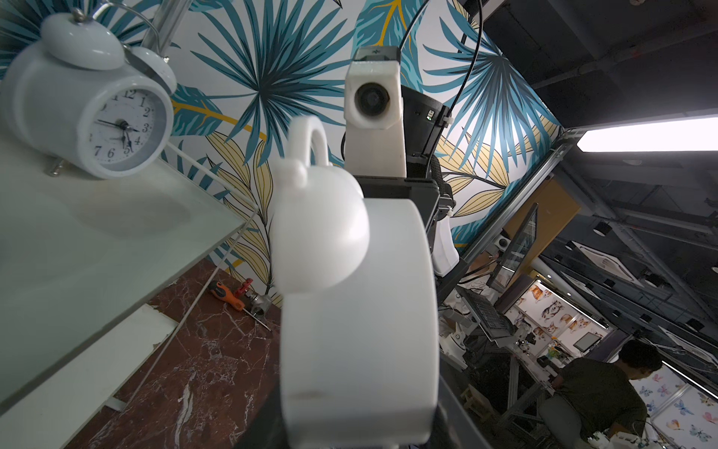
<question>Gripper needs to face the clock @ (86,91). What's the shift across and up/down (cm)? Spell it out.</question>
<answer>seventeen centimetres to the left; nine centimetres up</answer>
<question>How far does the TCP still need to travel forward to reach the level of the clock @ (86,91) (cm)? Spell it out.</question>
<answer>eleven centimetres</answer>
